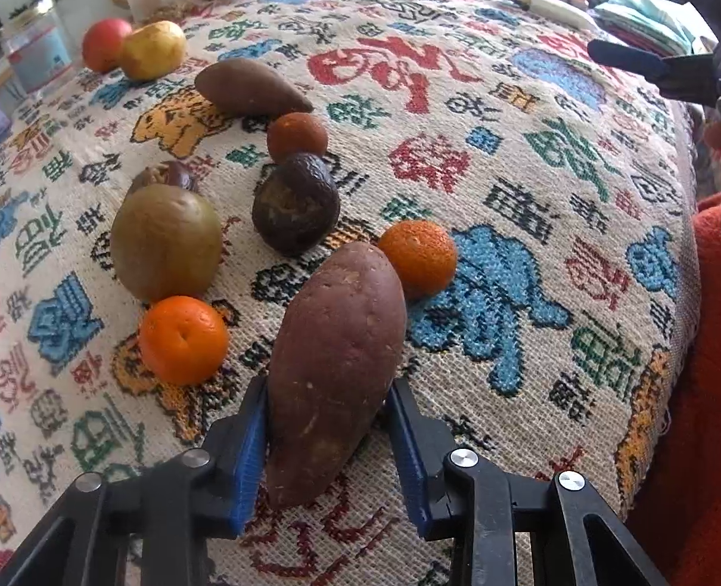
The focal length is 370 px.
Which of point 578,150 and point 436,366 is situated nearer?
point 436,366

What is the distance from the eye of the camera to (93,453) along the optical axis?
0.372 ft

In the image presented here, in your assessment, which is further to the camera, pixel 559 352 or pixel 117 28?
pixel 117 28

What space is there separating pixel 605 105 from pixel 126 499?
1.299 ft

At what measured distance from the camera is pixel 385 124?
0.210m

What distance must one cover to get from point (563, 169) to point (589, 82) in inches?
7.08

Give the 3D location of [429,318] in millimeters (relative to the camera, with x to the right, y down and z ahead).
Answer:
(28, 10, 147)

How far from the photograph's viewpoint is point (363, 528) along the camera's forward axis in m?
0.107

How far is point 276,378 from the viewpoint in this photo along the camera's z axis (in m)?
0.104

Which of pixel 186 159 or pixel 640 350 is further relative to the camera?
pixel 186 159

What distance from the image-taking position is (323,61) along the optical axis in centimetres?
25.7

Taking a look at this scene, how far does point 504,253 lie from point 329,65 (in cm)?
20.6

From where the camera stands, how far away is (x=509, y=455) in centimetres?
11.9

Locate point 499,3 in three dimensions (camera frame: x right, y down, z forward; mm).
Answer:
(213, -415, 382)

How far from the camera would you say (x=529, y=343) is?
0.141 m

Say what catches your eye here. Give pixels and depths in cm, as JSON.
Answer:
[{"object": "dark wrinkled fruit", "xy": [294, 213], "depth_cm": 14.3}, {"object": "red apple", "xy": [105, 43], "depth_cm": 25.2}, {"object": "green-brown round fruit", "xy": [165, 241], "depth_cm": 11.9}, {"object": "yellow apple", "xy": [152, 50], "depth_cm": 23.0}, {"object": "large reddish-brown sweet potato", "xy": [333, 359], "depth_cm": 9.9}, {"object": "small dark-orange fruit", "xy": [296, 135], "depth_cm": 17.0}]

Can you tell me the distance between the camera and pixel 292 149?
6.78 inches

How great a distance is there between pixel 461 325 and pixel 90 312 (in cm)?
17.3
